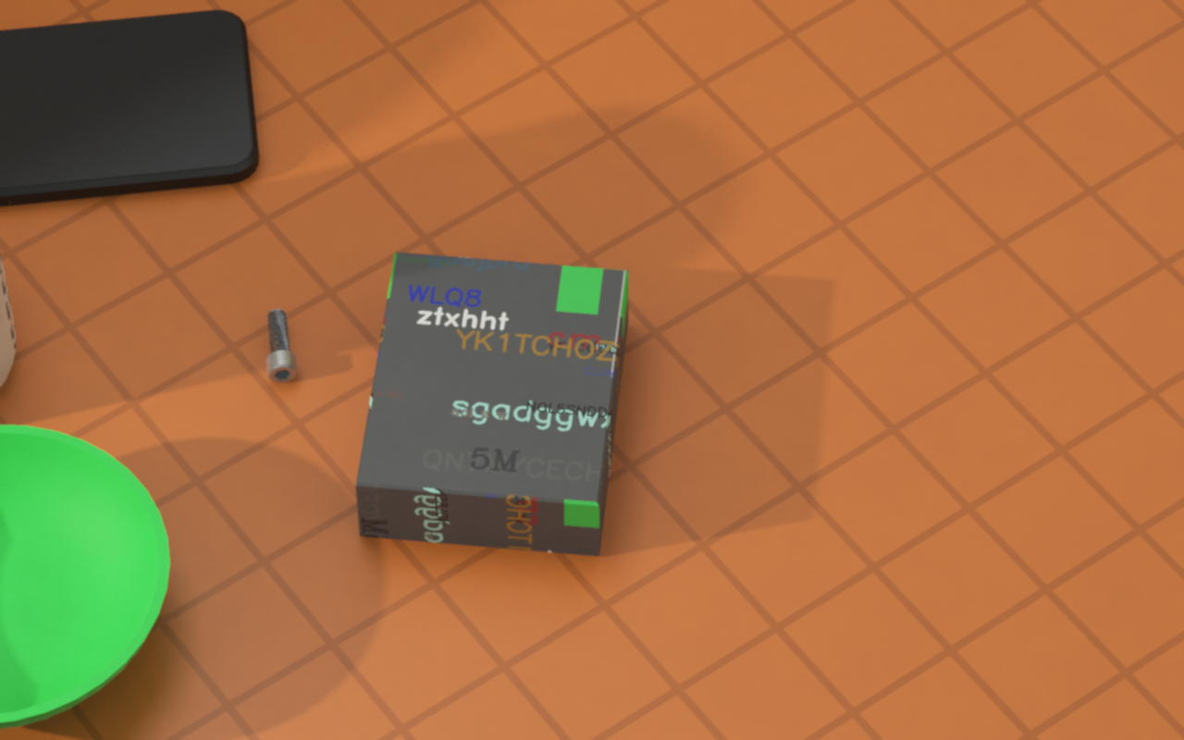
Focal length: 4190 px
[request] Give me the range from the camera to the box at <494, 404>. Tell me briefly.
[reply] About 1.24 m.
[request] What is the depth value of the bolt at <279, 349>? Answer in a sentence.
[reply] That's 1.28 m.
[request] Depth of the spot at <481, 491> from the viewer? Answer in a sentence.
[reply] Its depth is about 1.22 m.
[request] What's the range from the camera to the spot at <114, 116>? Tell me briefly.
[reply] Around 1.33 m.
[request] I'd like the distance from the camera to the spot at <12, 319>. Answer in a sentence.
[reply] The camera is 1.28 m from the spot at <12, 319>.
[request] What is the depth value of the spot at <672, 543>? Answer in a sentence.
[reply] I'd estimate 1.24 m.
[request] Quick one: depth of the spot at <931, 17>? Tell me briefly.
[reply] Roughly 1.37 m from the viewpoint.
